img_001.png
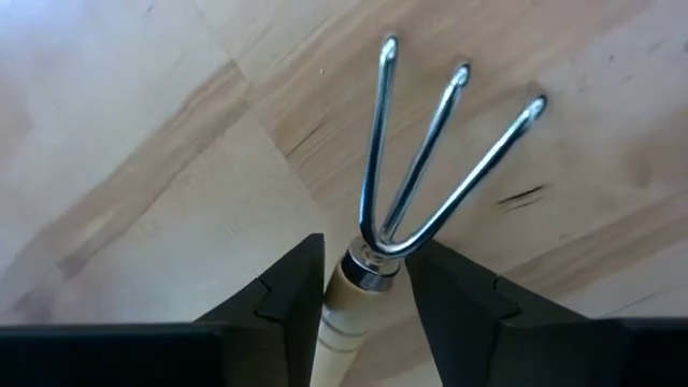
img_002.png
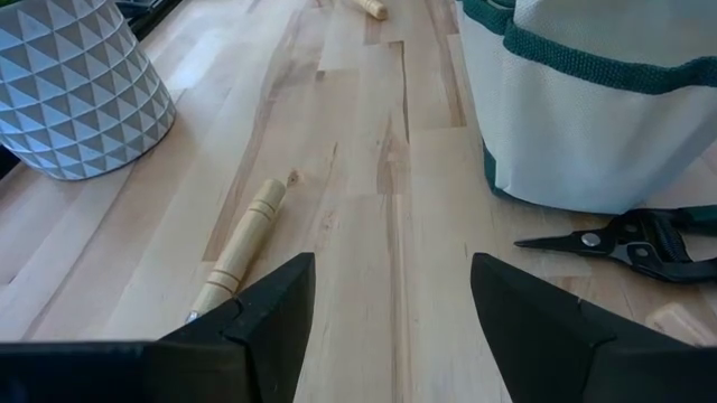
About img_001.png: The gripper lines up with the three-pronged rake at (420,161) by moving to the right.
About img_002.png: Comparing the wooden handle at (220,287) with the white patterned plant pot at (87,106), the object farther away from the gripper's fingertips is the white patterned plant pot.
